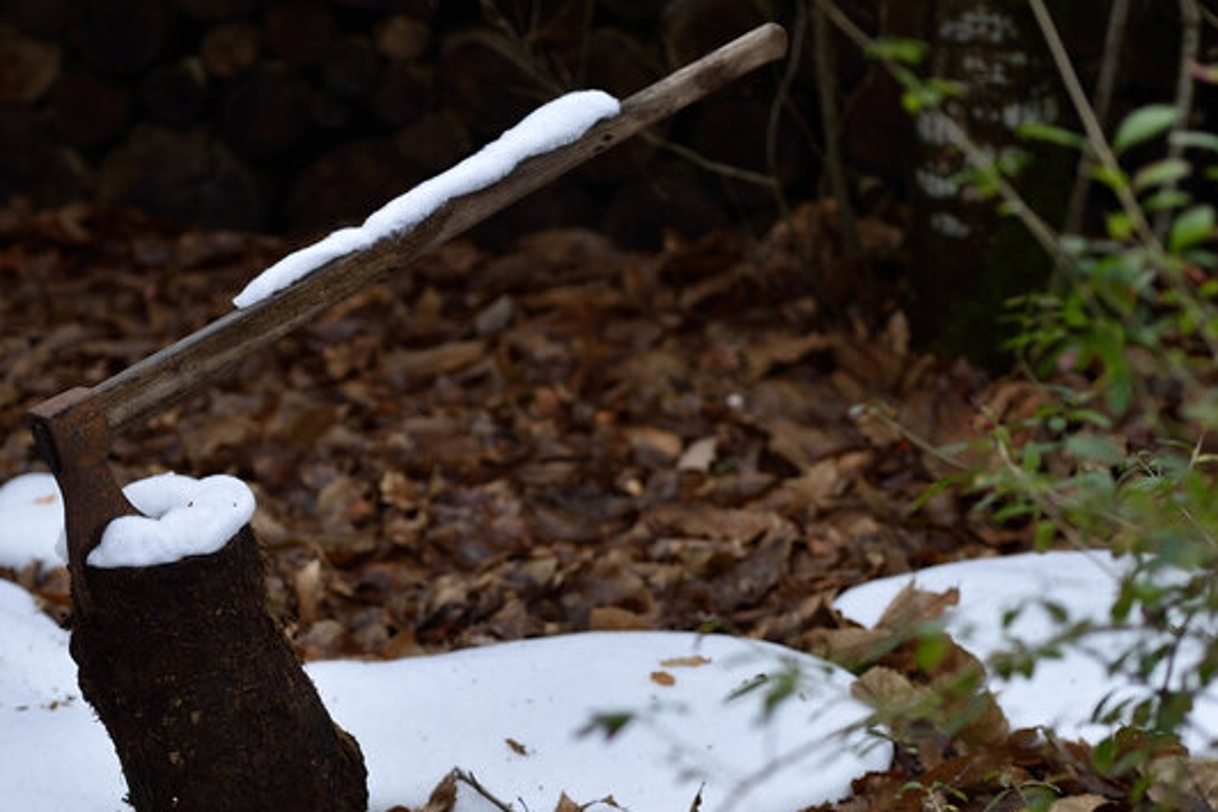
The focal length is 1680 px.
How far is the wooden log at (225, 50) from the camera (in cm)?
582.8
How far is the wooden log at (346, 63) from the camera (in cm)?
569.9
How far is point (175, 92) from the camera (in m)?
5.939
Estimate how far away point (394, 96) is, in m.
5.668
